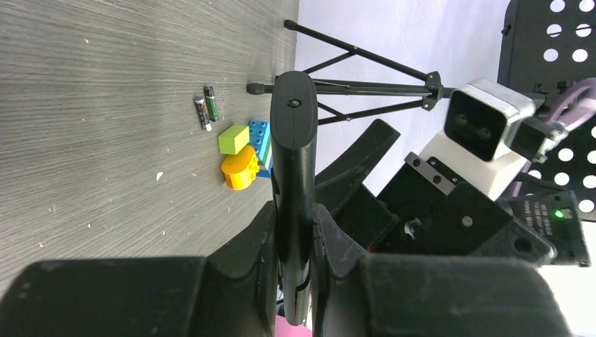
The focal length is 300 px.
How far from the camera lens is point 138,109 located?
0.850ft

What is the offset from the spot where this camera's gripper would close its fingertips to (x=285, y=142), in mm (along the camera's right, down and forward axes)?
(0, -26, -64)

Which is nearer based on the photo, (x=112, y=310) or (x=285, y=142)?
(x=112, y=310)

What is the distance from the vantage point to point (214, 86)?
14.91 inches

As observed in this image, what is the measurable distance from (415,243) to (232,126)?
317mm

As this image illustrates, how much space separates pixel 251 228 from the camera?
10.4cm

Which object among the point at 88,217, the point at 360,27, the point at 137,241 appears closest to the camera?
the point at 88,217

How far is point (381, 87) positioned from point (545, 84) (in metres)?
0.29

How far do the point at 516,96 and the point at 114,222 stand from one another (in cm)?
30.5

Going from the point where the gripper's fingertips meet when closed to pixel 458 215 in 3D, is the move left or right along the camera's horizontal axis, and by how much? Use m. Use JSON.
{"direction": "right", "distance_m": 0.102}

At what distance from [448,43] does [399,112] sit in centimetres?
18.8

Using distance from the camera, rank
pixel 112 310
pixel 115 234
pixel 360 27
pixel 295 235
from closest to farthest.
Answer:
pixel 112 310 < pixel 295 235 < pixel 115 234 < pixel 360 27

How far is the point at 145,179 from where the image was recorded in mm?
277

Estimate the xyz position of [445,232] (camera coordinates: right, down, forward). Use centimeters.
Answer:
(9.2, 3.9, 19.0)

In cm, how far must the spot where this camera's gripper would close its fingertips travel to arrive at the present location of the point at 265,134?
35.9

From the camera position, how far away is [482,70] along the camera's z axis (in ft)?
2.31

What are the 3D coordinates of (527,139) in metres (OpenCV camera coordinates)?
(0.136, -0.018, 0.178)

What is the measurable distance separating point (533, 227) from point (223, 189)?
0.36m

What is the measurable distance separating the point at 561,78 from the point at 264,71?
0.52 metres

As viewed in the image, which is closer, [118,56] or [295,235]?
[295,235]

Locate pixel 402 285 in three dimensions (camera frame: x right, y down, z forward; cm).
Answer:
(1.1, 1.3, 3.3)

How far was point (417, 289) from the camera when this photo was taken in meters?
0.03

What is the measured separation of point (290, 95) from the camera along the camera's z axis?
0.304ft

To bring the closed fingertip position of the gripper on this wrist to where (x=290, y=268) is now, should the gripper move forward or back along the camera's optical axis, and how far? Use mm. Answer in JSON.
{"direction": "back", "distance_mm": 21}

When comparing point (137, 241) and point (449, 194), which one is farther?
point (137, 241)

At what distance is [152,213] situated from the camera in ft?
0.97

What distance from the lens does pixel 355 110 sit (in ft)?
2.52
